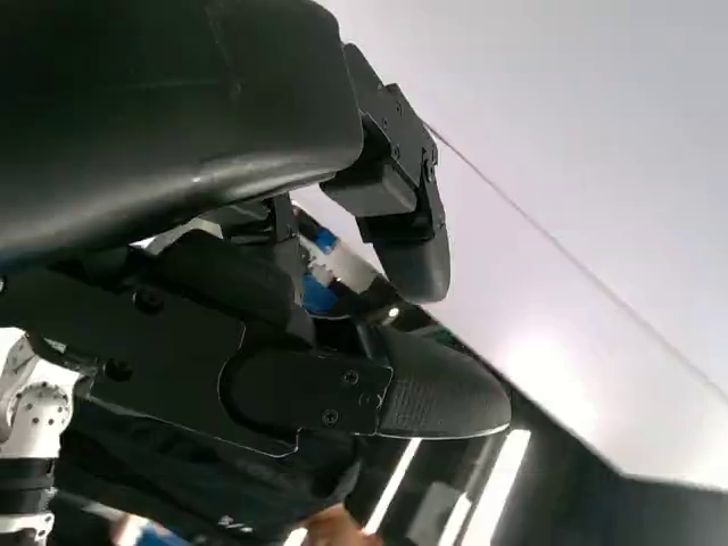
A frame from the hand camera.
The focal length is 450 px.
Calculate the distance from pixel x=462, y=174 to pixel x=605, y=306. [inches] ~11.3 in
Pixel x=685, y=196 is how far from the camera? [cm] ~44.6 cm
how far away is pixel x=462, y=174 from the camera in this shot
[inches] ~23.2 in
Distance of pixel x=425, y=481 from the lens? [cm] ~276.9 cm
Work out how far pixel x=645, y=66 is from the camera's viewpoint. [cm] ~37.8 cm
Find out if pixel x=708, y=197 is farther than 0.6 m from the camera No
